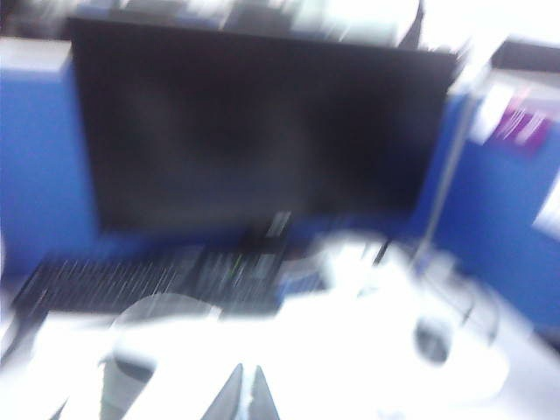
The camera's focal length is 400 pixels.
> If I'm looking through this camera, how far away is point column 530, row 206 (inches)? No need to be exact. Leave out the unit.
32
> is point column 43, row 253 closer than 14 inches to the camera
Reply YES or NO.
NO
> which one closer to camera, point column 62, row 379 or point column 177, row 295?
point column 62, row 379
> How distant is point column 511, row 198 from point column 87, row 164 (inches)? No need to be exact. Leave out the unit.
32
